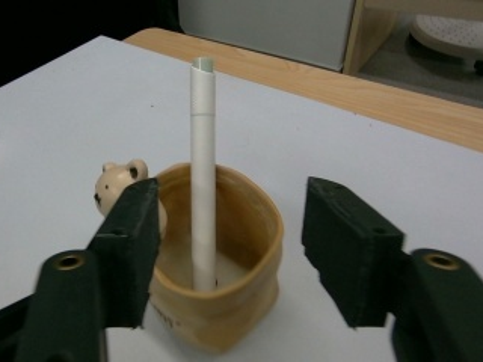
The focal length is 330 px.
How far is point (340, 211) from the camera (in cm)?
8.2
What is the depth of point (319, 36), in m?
1.37
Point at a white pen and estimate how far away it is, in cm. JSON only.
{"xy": [203, 174], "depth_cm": 16.2}
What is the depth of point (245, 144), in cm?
29.9
